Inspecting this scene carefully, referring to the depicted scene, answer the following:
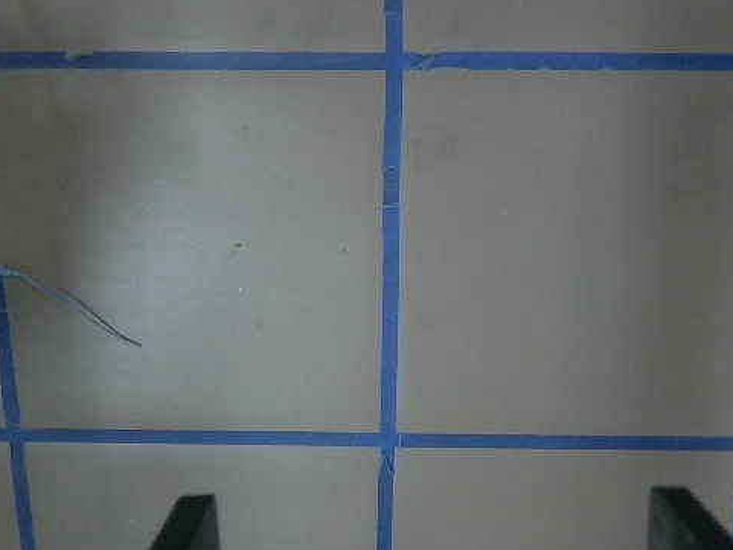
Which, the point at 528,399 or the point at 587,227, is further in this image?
the point at 528,399

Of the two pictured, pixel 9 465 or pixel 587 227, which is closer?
pixel 587 227

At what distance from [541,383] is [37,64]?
0.363 m

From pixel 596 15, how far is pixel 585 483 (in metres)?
0.297

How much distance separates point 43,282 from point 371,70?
0.243 meters

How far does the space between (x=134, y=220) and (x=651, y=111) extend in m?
0.316

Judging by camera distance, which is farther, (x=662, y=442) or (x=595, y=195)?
(x=662, y=442)

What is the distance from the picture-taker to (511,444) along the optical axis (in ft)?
1.534

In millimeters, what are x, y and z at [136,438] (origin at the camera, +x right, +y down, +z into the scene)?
(-152, 108, 475)

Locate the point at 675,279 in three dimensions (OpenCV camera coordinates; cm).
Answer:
(19.1, 0.3, 43.5)

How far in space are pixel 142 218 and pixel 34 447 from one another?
0.579 ft

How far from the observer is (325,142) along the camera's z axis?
1.377ft

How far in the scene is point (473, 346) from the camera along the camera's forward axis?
17.76 inches

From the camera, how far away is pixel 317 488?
0.481 metres

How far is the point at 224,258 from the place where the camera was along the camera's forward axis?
1.445 feet

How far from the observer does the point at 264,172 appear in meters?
0.426

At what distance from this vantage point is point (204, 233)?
1.433 feet

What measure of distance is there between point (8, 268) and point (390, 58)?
27.0 cm

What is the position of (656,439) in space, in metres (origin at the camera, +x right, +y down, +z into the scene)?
(0.189, 0.107, 0.464)

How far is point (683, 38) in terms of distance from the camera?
1.307 ft

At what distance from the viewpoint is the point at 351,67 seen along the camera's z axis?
408 mm
